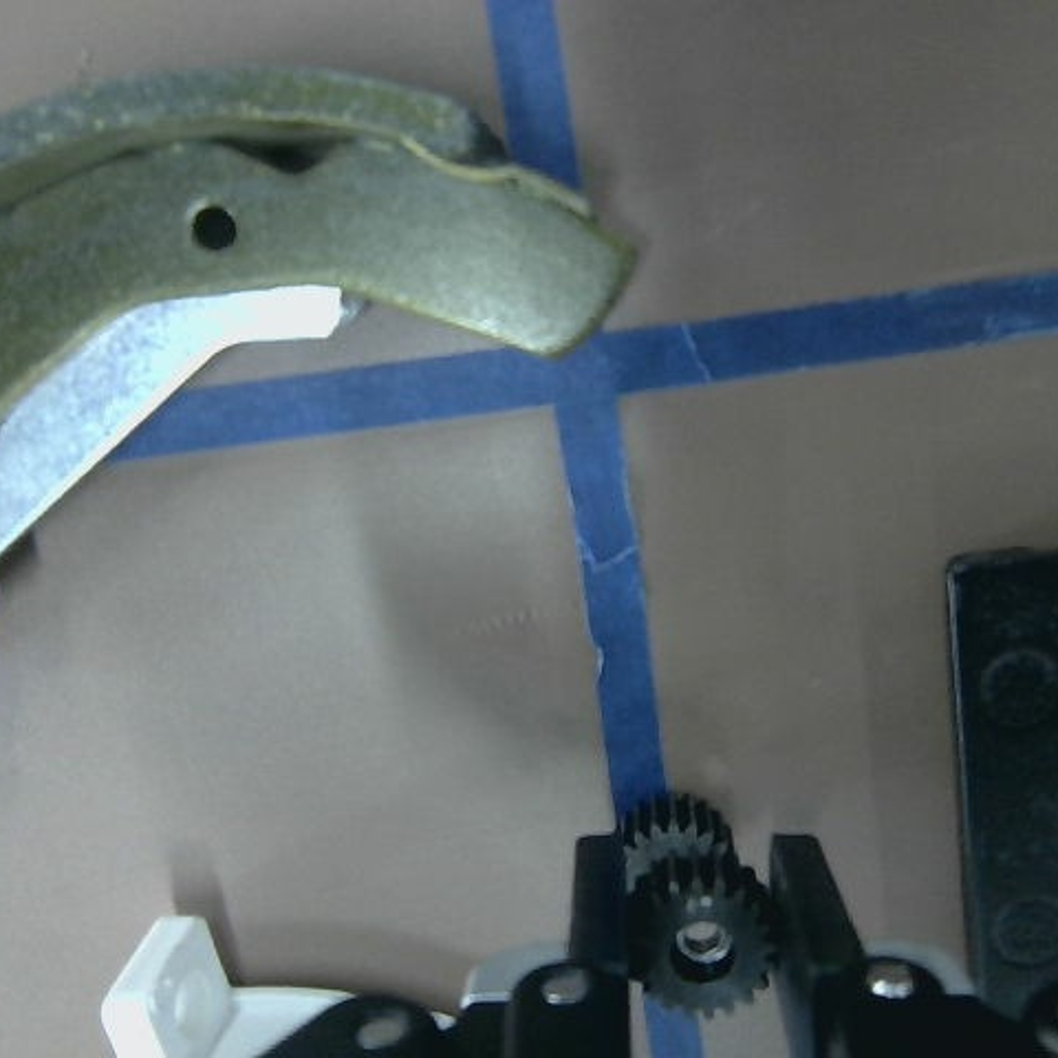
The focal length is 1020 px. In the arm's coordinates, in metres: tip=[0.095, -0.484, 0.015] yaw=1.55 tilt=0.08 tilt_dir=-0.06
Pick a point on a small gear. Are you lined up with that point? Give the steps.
Small gear: at (702, 913)
Going straight down, the gripper lands at: (695, 899)
Offset right in the picture ≈ 0.000 m
Offset up in the picture ≈ 0.004 m
Picture right, in the arm's axes = (cos(yaw), sin(yaw)) = (cos(1.55), sin(1.55)) = (0.021, 1.000)
Picture up, in the arm's axes = (-sin(yaw), cos(yaw)) = (-1.000, 0.021)
Move = offset right × picture right + offset up × picture up = 0.000 × (0.021, 1.000) + 0.004 × (-1.000, 0.021) = (-0.004, 0.000) m
New position = tip + move = (0.095, -0.484) + (-0.004, 0.000) = (0.091, -0.484) m
Distance to move = √((-0.004)² + 0.000²) = 0.004 m
Lined up (within 0.02 m)? 0.004 < 0.02, so yes
